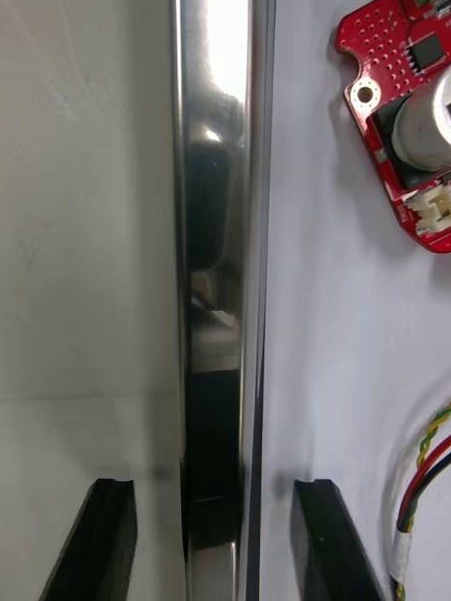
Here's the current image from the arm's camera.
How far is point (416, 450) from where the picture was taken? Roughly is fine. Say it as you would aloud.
eleven centimetres
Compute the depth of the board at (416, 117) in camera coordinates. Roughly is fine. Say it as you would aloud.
seven centimetres
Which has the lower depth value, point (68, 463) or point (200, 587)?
point (200, 587)
